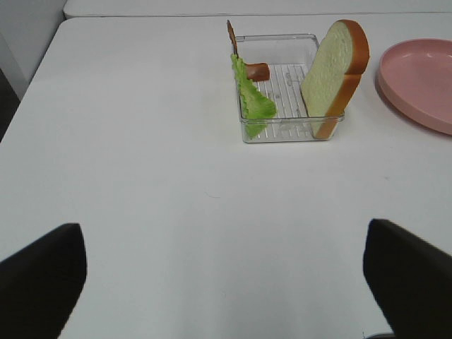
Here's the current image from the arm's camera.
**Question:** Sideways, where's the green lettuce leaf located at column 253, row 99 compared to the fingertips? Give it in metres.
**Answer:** From here, 0.047 metres to the right.

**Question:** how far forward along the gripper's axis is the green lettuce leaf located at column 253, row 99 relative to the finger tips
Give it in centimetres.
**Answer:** Around 39.6 centimetres to go.

